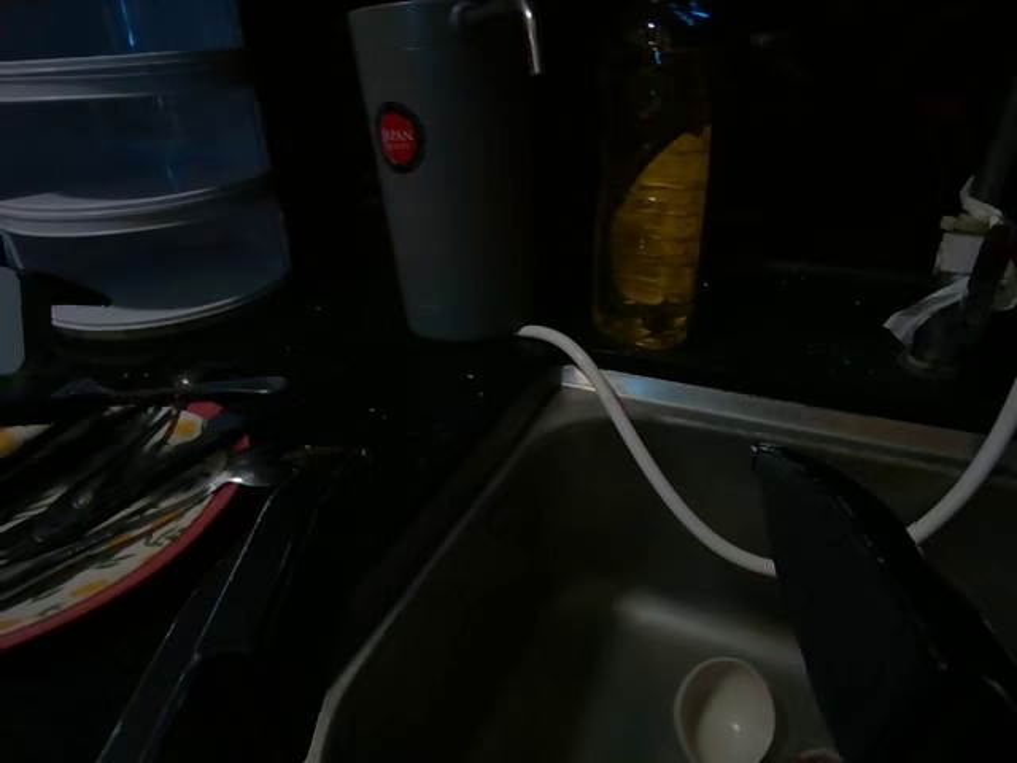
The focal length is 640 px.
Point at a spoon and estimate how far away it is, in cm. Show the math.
Pixel: (725, 716)
Opposite edges: (674, 710), (774, 710)
Apparent size = 774 - 674 = 100 px
True size: about 6.8 cm
Depth = focal length * true size / apparent size = 640 * 6.8 / 100 = 43.5 cm
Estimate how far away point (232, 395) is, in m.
0.426
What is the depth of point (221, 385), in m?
0.429
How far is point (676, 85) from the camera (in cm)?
41.0
